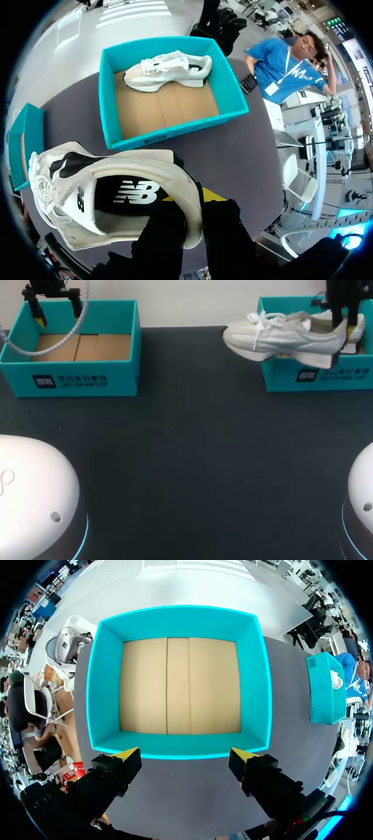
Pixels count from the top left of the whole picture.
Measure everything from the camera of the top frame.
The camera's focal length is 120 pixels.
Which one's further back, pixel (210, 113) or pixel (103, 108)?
Pixel (210, 113)
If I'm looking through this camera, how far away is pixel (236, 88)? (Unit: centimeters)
About 33.0 cm
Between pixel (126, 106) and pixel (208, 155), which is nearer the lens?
Pixel (126, 106)
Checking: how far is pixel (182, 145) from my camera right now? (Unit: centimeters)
About 39.5 cm
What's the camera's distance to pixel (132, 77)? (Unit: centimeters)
About 29.3 cm
